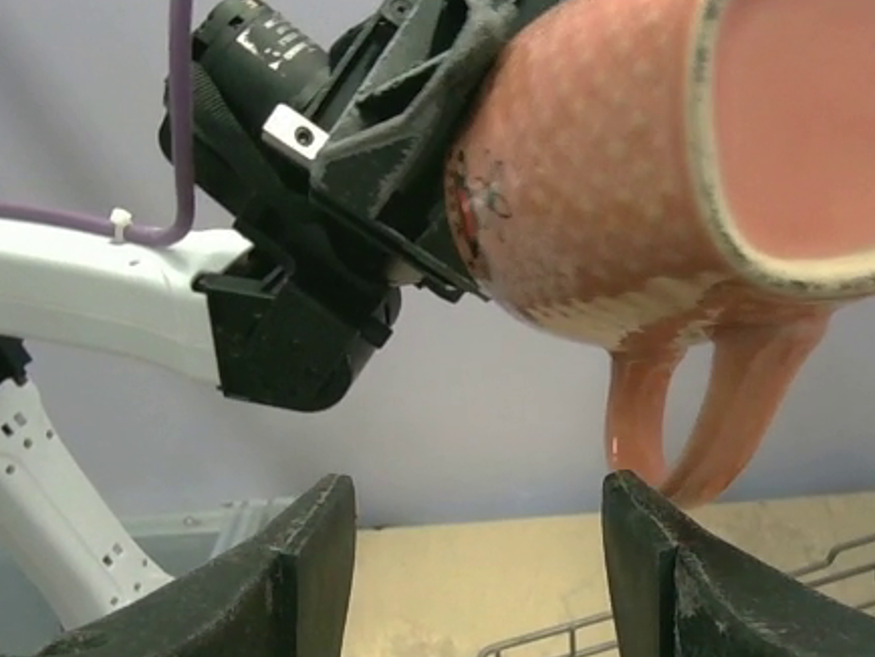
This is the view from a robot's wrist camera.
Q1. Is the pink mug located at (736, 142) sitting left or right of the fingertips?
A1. From what I can see, right.

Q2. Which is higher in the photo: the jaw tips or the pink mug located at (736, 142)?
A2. The pink mug located at (736, 142) is higher in the photo.

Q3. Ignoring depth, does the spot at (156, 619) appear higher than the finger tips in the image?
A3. No.

